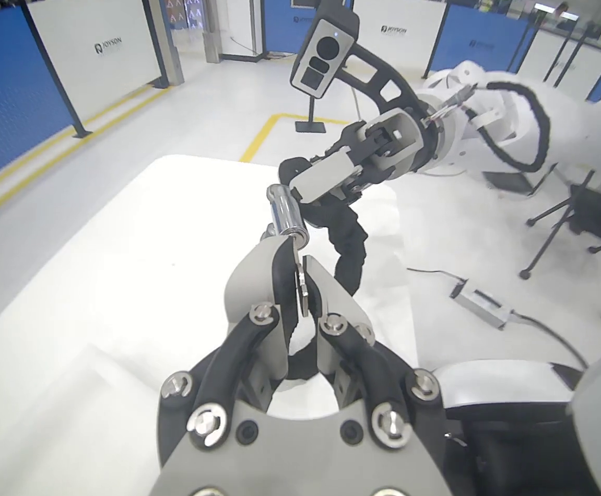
**Question:** Compute the norm of the vector from the lock seen at column 284, row 212 to the flat metal key seen at column 303, row 295. Report lengths in centimeters.
**Answer:** 6 cm

**Question:** Estimate the camera's range to the lock seen at column 284, row 212. Report lengths in centimeters.
**Answer:** 15 cm

**Question:** is the flat metal key seen at column 303, row 295 more distant from the lens than point column 537, row 193
(yes/no)
**Answer:** No

**Question:** Give me the range from the camera to point column 126, row 220. Report lengths in centimeters.
**Answer:** 47 cm

